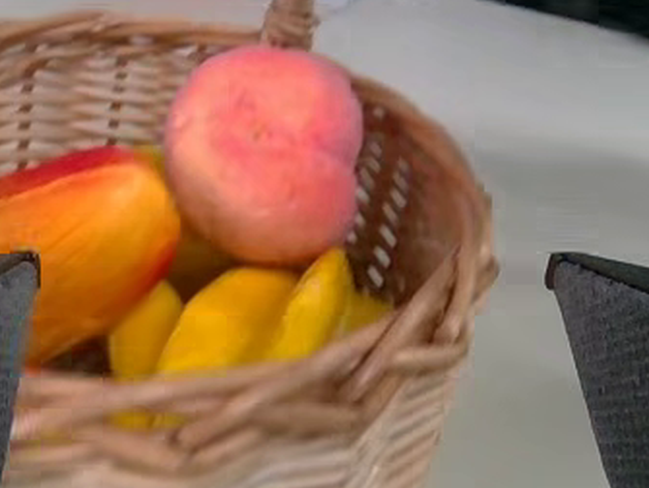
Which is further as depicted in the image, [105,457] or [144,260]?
[144,260]

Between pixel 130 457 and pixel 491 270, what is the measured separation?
0.339 ft

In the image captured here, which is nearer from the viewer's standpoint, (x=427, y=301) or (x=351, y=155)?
(x=427, y=301)

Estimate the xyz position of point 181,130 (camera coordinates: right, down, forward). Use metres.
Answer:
(-0.043, -0.034, 0.225)

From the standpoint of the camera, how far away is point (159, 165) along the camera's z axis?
0.230 meters

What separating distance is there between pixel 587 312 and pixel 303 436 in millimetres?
65

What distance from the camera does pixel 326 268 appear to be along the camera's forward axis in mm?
222

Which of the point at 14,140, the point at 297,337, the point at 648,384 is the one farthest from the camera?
the point at 14,140

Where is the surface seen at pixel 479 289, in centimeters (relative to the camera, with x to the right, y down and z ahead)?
(3.6, 1.1, 18.5)

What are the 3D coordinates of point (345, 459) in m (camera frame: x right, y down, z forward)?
(0.004, 0.044, 0.157)

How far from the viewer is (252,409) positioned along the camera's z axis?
134 millimetres

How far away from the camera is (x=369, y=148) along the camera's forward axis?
0.857 ft

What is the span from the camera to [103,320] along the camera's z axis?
22.0cm

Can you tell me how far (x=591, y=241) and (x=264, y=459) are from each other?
27.3cm

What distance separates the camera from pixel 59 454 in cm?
12.8

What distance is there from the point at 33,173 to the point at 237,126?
0.060 metres

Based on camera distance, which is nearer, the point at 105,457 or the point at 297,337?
the point at 105,457

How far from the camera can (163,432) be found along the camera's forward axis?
0.431ft

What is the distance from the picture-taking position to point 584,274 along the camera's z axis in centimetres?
10.0

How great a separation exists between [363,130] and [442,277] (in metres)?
0.085

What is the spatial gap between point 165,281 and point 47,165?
52mm

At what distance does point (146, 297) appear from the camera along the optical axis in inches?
9.10

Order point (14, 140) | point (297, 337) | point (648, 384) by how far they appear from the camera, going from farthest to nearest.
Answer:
point (14, 140) > point (297, 337) > point (648, 384)
